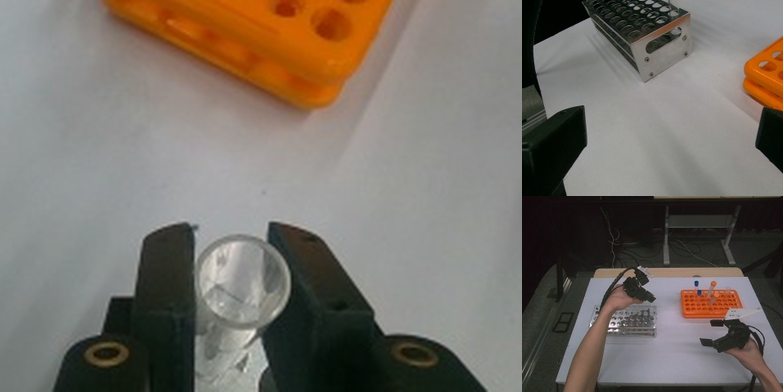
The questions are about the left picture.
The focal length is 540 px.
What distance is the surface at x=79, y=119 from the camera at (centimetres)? 24.4 cm
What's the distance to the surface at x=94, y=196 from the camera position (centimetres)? 23.2 cm
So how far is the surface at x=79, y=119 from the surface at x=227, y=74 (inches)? 3.0 in
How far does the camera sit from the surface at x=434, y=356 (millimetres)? 75 mm
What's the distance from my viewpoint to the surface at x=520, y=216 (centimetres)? 27.8 cm
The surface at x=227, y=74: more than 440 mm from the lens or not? no
